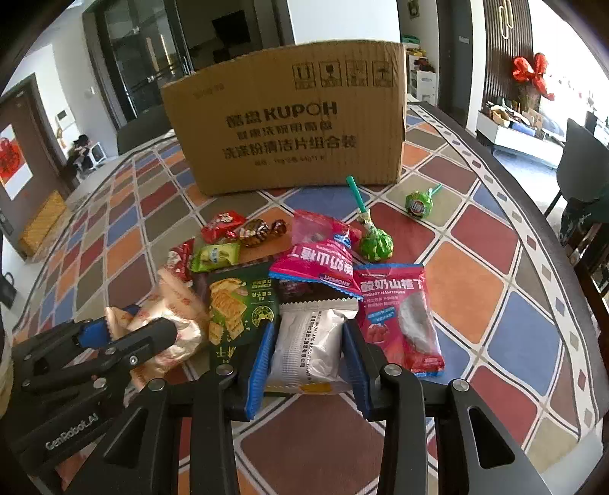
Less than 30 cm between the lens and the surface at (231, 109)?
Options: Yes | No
Yes
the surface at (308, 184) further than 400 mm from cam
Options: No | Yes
No
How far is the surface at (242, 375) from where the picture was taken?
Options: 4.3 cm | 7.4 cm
7.4 cm
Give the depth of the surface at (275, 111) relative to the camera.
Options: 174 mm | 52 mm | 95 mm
174 mm
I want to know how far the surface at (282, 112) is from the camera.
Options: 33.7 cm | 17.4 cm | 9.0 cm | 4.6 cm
17.4 cm
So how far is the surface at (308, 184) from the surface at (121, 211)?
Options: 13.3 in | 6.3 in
13.3 in
